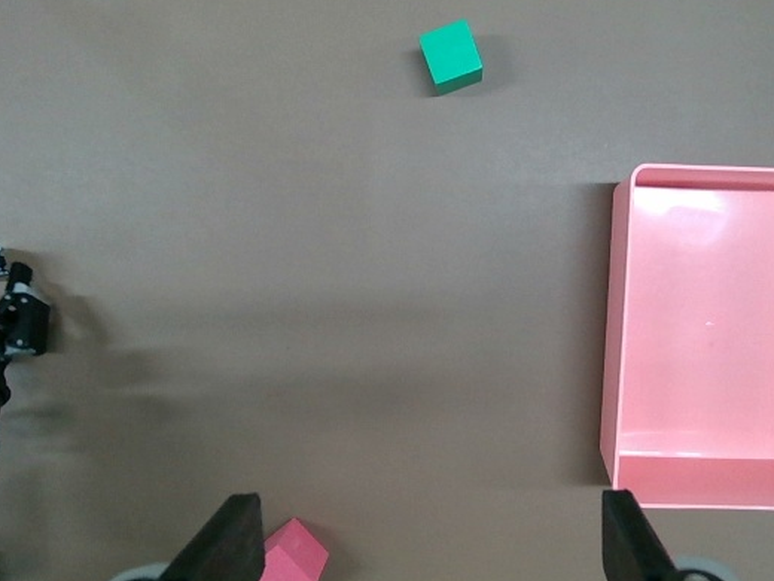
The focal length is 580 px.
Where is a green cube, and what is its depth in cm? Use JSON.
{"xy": [448, 48], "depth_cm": 54.4}
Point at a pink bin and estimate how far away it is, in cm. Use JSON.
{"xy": [750, 271], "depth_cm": 61.3}
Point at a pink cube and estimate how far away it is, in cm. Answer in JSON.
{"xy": [296, 556], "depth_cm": 59.8}
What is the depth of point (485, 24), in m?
0.587
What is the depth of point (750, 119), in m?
0.596
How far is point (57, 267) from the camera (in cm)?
61.9
